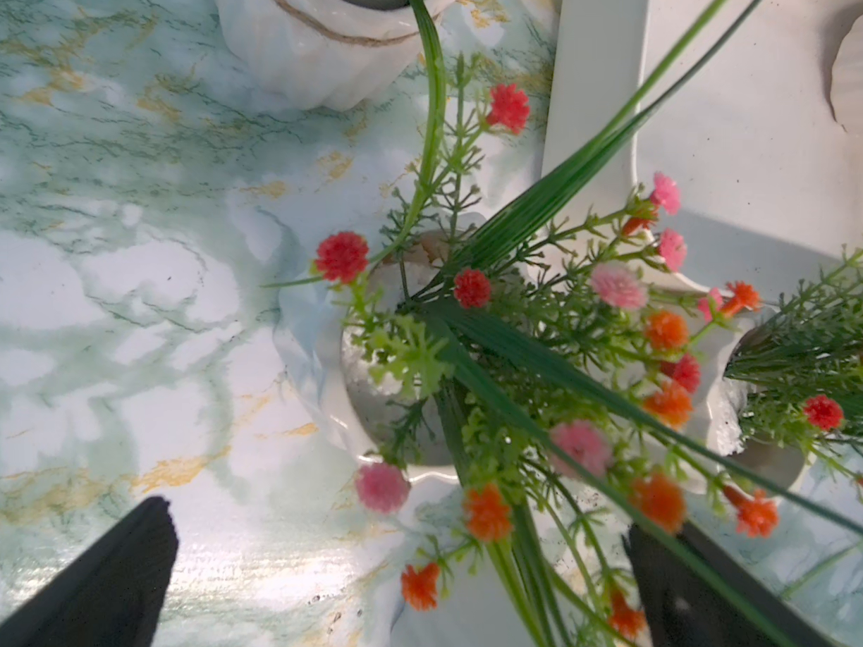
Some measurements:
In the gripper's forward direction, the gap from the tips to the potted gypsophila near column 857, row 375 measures 2.9 inches.
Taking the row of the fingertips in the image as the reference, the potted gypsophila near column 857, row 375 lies above it.
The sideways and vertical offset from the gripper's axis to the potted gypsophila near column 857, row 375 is 6.7 inches right and 1.1 inches down.
